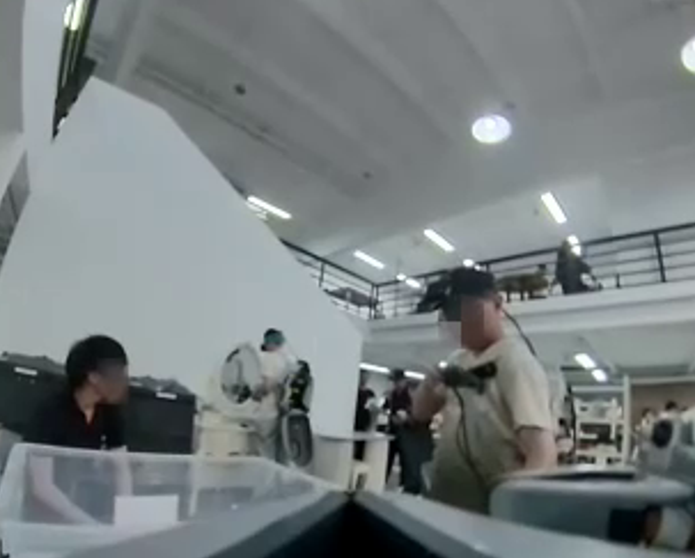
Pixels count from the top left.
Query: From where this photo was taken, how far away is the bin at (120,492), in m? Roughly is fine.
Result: 0.6 metres
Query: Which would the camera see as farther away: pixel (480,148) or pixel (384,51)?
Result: pixel (480,148)
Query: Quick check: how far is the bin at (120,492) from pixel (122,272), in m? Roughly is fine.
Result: 2.6 metres
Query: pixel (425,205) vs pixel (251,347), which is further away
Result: pixel (425,205)
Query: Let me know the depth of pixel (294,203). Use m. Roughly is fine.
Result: 7.9 metres
